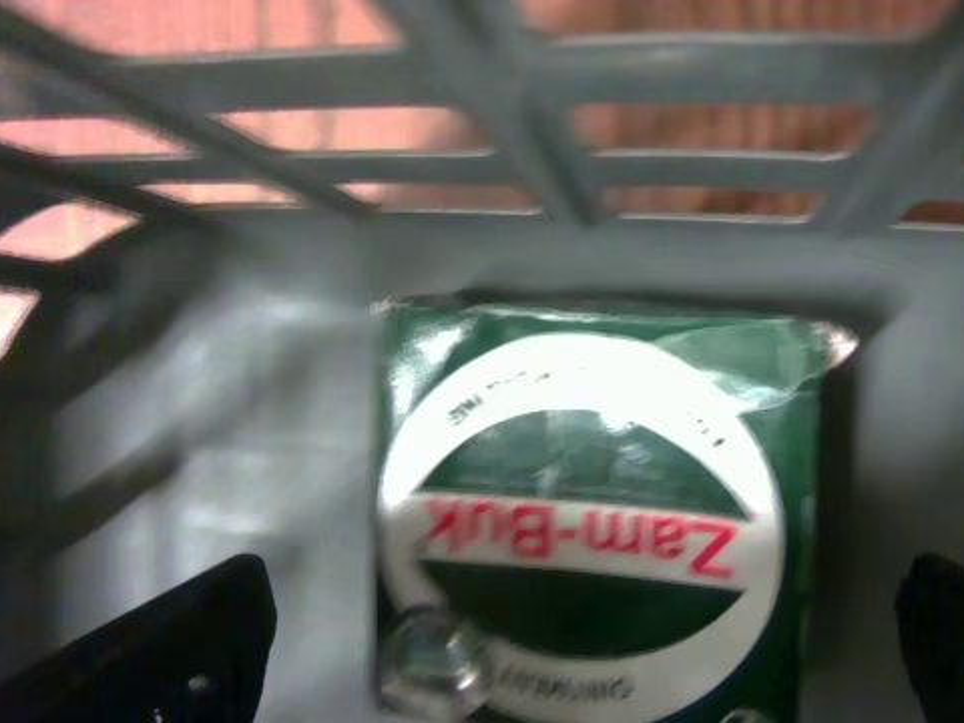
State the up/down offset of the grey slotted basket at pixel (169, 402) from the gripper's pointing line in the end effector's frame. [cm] Up by 1.1 centimeters.
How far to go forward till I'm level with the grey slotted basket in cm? 3.8 centimeters.
